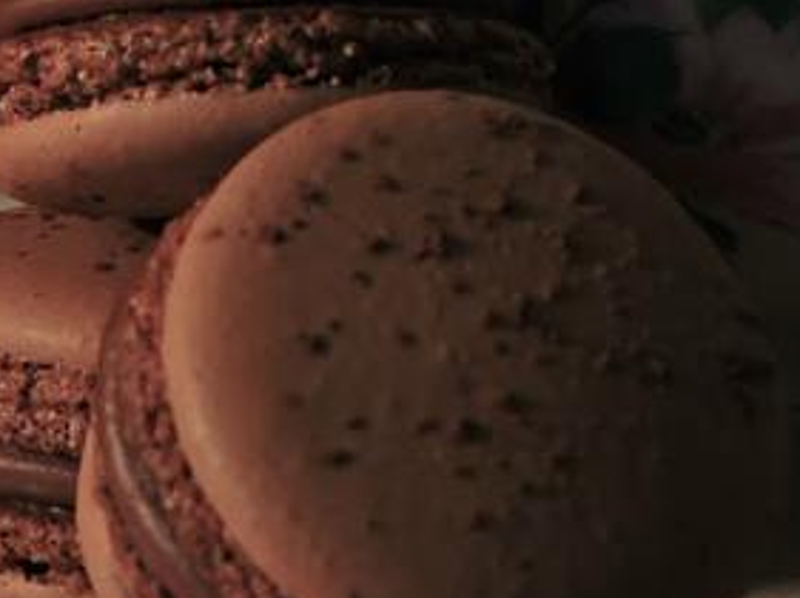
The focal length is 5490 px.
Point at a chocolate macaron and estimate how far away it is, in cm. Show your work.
Location: (425, 425)
Edge pixels: (83, 551), (750, 311)
Size in pixels = √((750 − 83)² + (551 − 311)²) = 709 px
True size ≈ 4.8 cm
Depth = focal length × true size ÷ size in pixels = 5490 × 4.8 ÷ 709 = 37.2 cm
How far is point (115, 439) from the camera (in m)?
0.378
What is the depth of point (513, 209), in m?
0.384
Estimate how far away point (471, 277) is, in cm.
37.7
